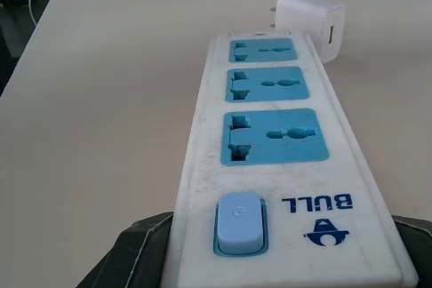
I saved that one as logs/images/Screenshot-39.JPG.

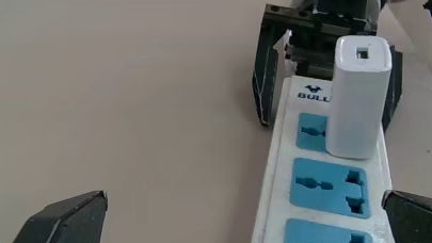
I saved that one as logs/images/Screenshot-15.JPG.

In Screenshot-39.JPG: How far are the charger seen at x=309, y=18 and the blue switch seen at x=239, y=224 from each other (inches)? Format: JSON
{"answer_in": 7.3}
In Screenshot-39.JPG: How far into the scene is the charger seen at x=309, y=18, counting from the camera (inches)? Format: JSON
{"answer_in": 8.6}
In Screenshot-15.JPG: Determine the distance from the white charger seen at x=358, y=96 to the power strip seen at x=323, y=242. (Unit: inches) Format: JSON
{"answer_in": 2.6}
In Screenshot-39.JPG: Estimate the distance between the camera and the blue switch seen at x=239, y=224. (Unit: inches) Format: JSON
{"answer_in": 3.1}
